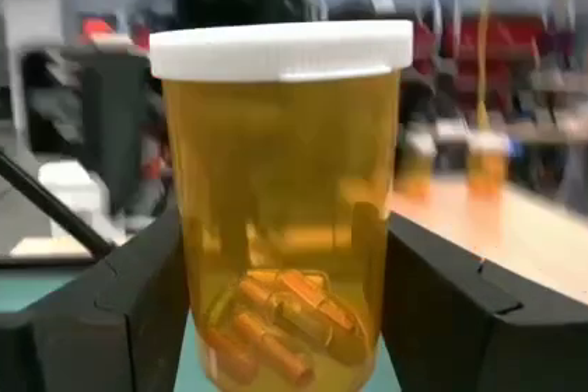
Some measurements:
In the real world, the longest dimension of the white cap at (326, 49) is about 4.3 cm.
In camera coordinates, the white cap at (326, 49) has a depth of 6.8 cm.
